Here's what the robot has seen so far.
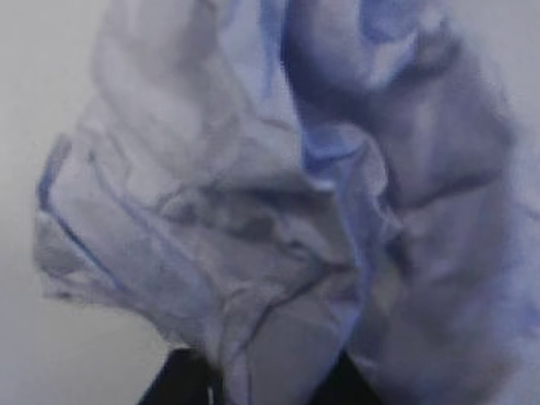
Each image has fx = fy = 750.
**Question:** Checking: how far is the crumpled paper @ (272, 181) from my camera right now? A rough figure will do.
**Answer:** 0.11 m.

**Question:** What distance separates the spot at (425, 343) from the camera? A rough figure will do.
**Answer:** 0.14 m.

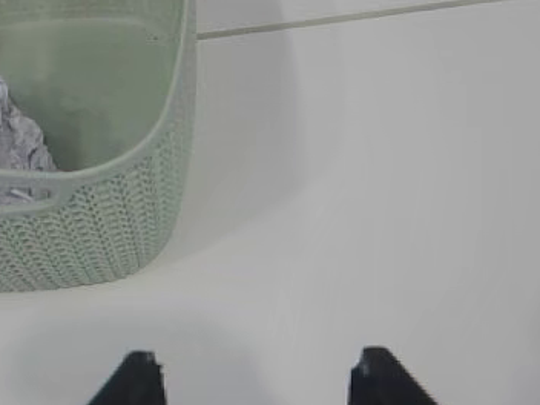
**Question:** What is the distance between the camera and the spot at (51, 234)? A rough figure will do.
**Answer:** 0.27 m.

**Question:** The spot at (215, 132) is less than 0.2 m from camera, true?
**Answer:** No.

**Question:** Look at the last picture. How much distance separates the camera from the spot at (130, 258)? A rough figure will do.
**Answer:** 0.31 m.

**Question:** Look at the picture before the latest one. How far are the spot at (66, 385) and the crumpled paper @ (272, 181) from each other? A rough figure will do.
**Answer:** 0.06 m.

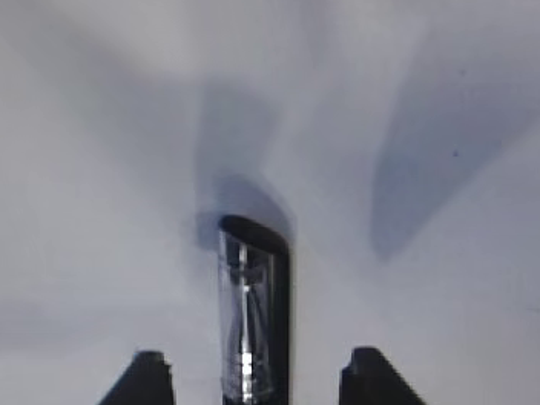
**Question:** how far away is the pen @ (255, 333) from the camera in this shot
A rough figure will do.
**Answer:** 0.14 m.

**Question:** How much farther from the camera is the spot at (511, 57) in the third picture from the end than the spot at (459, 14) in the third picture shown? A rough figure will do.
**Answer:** 0.02 m.

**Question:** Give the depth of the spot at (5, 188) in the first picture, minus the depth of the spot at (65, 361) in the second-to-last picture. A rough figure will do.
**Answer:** -0.17 m.

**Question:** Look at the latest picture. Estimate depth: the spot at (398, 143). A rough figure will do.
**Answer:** 0.13 m.

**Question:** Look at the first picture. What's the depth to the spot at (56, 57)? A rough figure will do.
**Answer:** 0.13 m.

